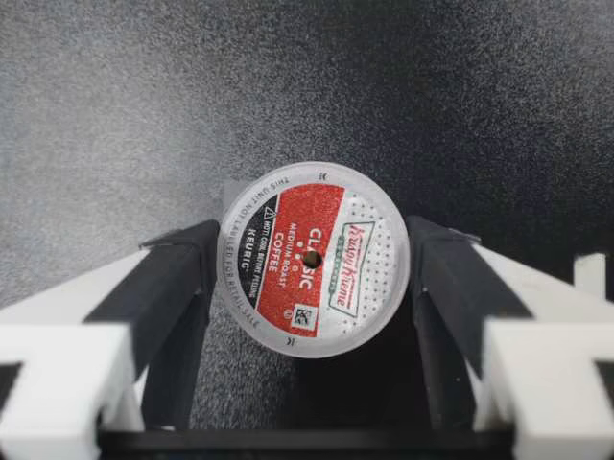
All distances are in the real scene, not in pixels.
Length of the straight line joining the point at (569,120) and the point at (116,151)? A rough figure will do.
14 centimetres

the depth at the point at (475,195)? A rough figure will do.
19 centimetres

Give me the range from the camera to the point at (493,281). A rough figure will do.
8 centimetres

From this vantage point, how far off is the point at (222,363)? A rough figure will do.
19 centimetres

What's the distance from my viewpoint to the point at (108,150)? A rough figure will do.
20 centimetres

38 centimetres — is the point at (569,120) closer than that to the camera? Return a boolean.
True

